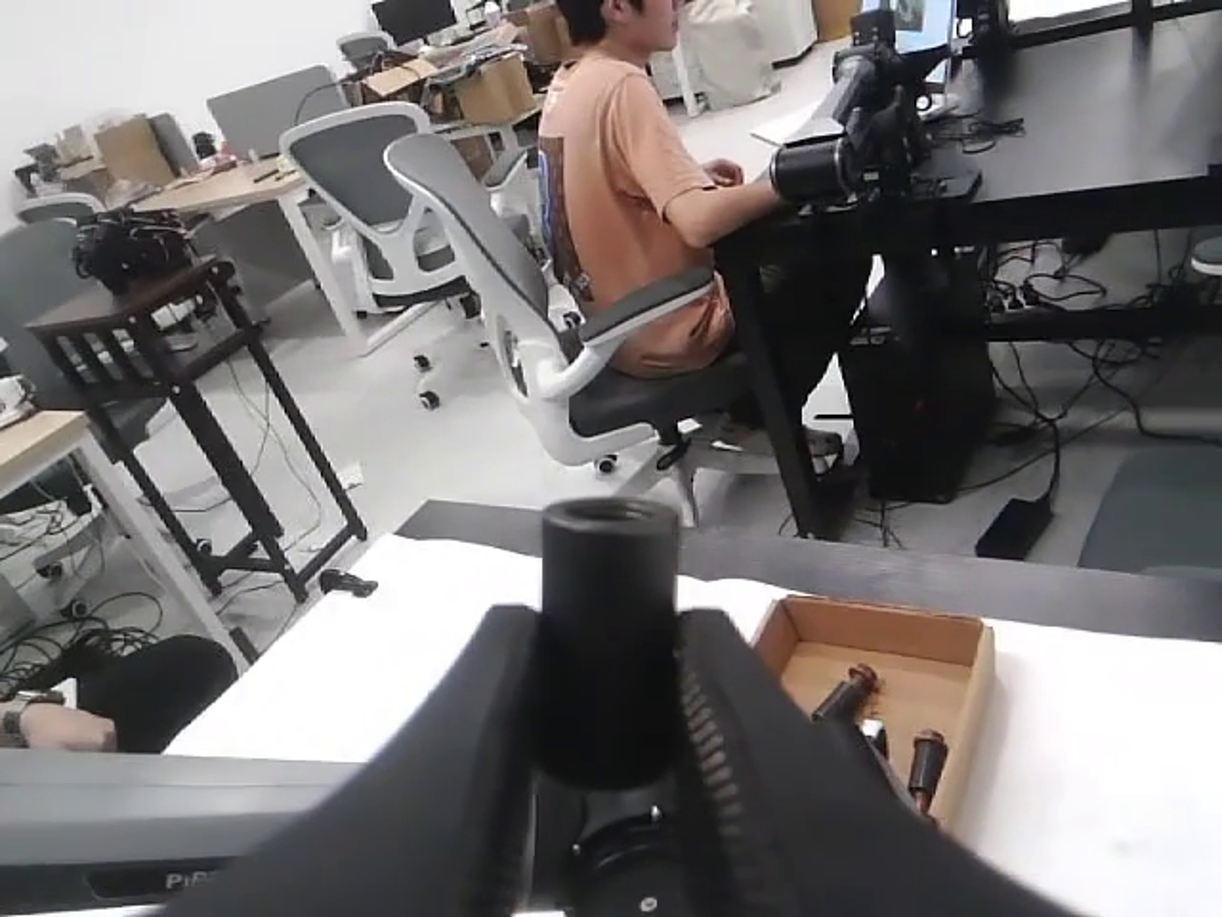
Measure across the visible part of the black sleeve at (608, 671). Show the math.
Physical size: about 3.6 cm
Edge pixels: (608, 497), (608, 788)
Size in the image = 788 - 497 = 291 px
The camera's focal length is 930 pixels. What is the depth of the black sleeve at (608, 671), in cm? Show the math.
Depth = focal length * physical size / size in the image = 930 * 3.6 / 291 = 11.5 cm
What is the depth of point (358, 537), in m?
2.55
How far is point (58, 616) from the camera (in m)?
2.71
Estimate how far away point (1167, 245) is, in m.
2.40
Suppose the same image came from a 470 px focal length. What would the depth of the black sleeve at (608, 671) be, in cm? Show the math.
Depth = focal length * physical size / size in the image = 470 * 3.6 / 291 = 5.8 cm
